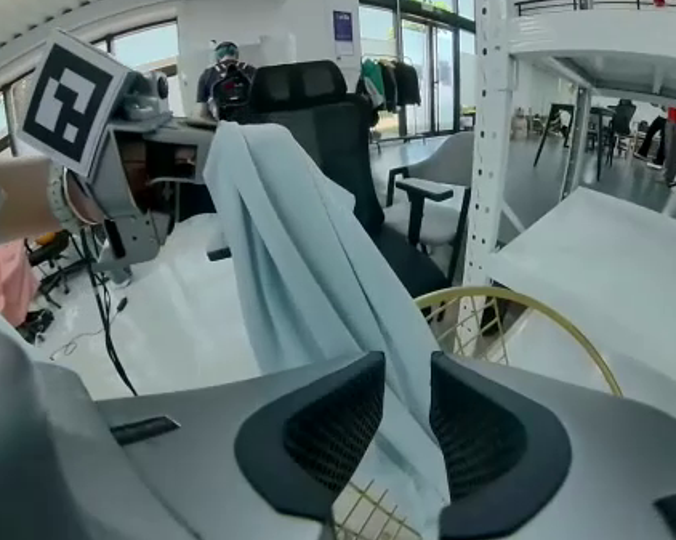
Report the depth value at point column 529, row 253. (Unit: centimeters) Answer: Approx. 33.2 cm
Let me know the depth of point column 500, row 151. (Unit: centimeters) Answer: Approx. 25.4 cm
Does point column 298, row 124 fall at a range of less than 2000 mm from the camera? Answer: Yep
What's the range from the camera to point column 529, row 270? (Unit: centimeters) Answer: Approx. 30.5 cm
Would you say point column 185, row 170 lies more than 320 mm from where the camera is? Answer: Nope
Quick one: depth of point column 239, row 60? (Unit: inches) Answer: Approx. 79.4 in
